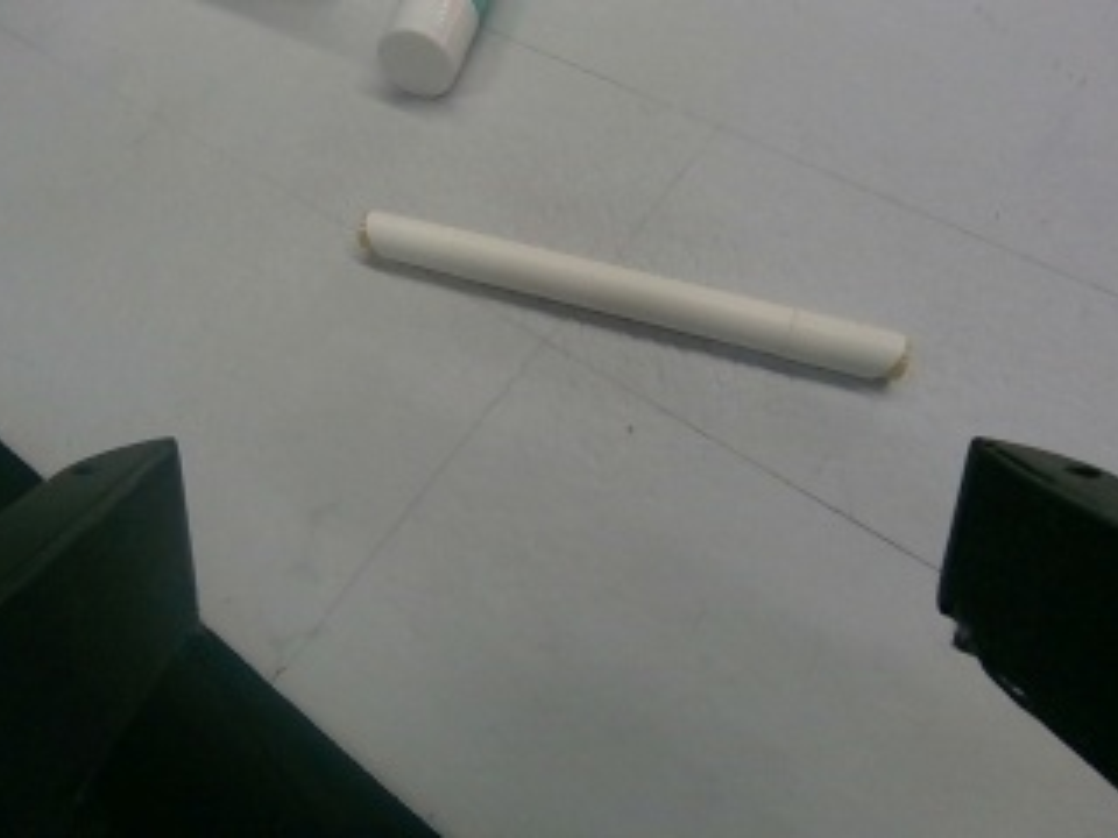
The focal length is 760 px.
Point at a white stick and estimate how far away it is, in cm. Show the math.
Location: (836, 343)
Edges: (366, 227), (905, 361)
Apparent size = sqrt((905 - 366)^2 + (361 - 227)^2) = 555 px
Physical size: about 14.6 cm
Depth = focal length * physical size / apparent size = 760 * 14.6 / 555 = 20.0 cm
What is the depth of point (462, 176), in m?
0.23
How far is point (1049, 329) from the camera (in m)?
0.19
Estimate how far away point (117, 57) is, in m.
0.28
